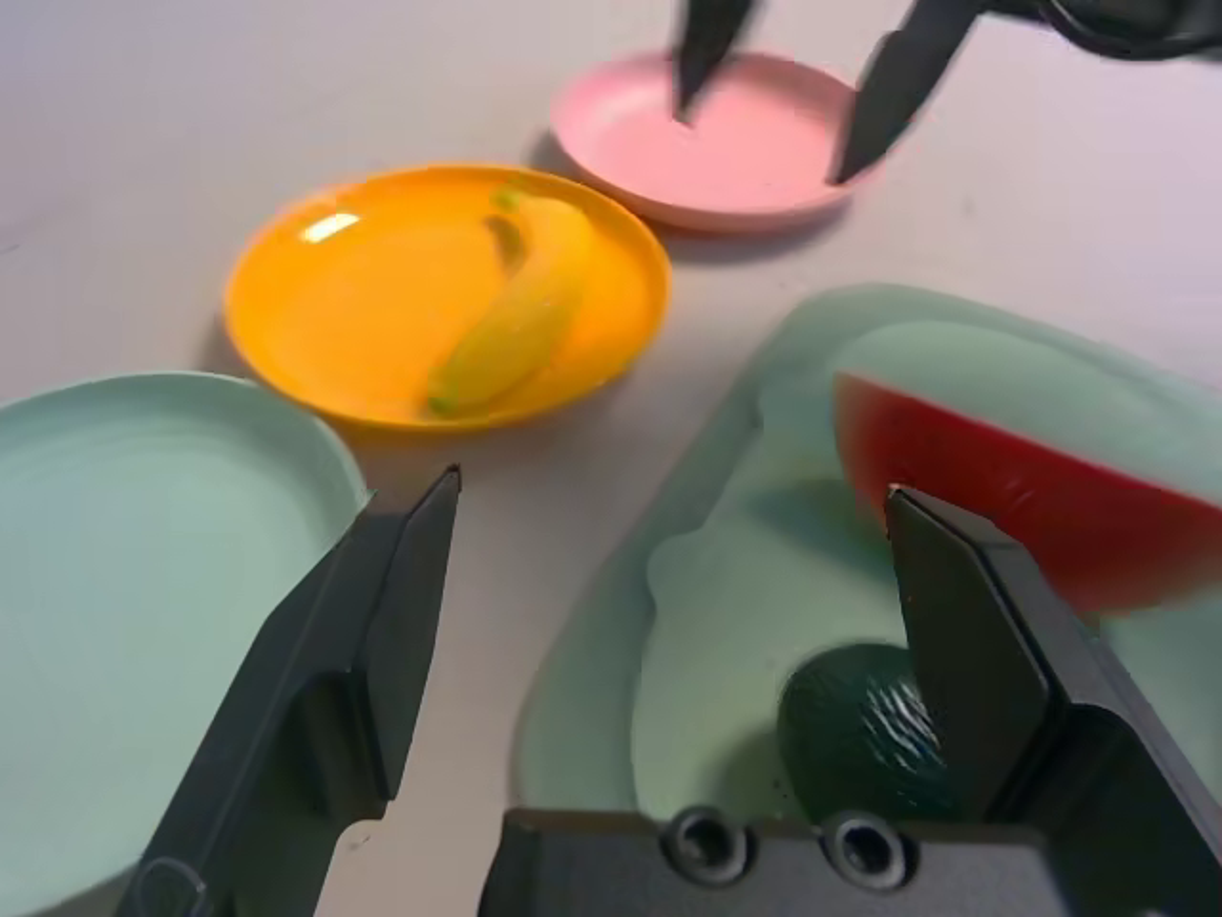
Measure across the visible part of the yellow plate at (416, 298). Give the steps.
Actual span ≈ 19.1 cm
Edge pixels: (226, 298), (667, 298)
Apparent span = 667 - 226 = 441 px
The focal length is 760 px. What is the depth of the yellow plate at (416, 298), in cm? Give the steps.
Depth = focal length · actual span / apparent span = 760 · 19.1 / 441 = 32.9 cm
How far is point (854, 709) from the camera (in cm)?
16.4
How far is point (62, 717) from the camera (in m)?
0.23
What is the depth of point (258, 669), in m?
0.08
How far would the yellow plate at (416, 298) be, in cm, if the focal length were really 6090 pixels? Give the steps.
Depth = focal length · actual span / apparent span = 6090 · 19.1 / 441 = 263.8 cm
